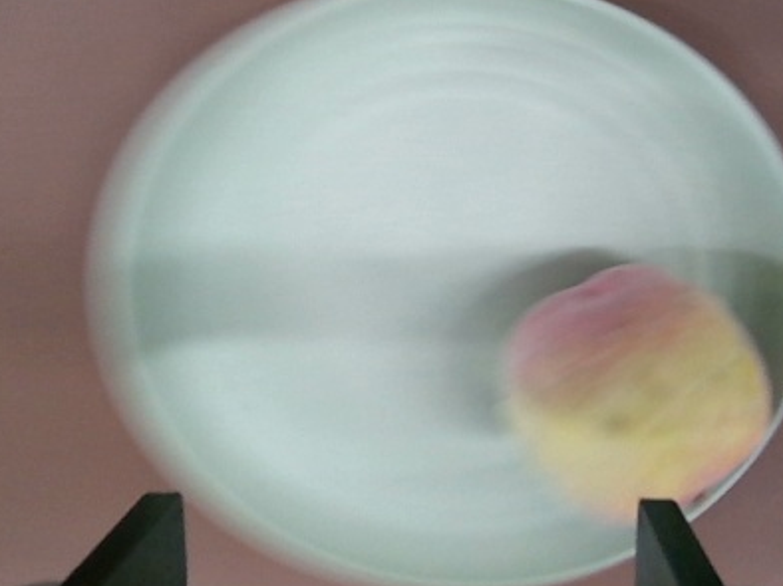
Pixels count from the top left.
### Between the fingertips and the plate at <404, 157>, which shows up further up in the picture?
The plate at <404, 157> is further up in the picture.

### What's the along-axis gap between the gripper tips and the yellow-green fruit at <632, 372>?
Around 5.3 centimetres forward.

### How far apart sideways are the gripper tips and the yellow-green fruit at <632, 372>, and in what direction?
Looks like 5.7 centimetres to the right.

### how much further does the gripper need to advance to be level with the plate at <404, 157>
The plate at <404, 157>: 9.8 centimetres.

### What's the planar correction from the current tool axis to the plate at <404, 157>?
Shift 0.9 centimetres to the left and 7.4 centimetres up.

